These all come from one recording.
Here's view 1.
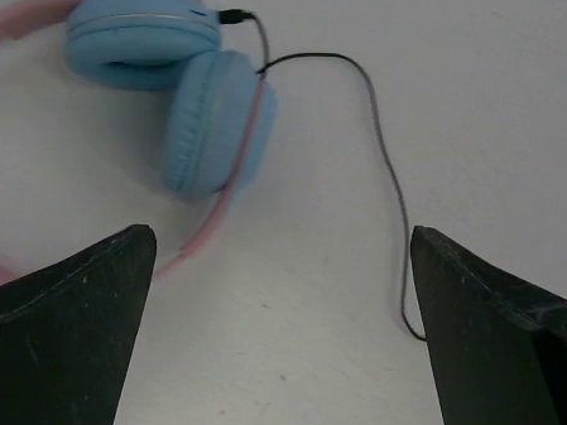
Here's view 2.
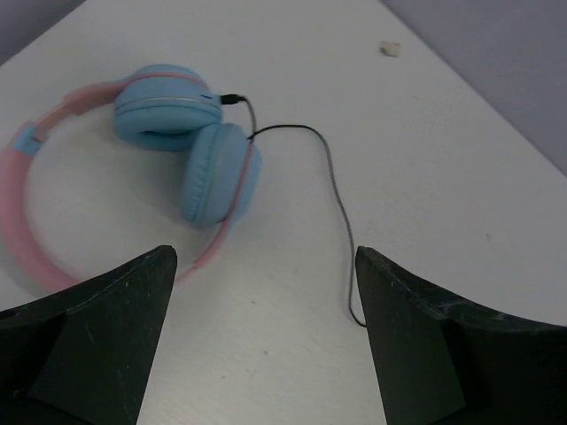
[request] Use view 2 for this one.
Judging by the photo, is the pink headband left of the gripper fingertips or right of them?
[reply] left
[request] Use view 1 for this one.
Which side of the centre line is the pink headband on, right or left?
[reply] left
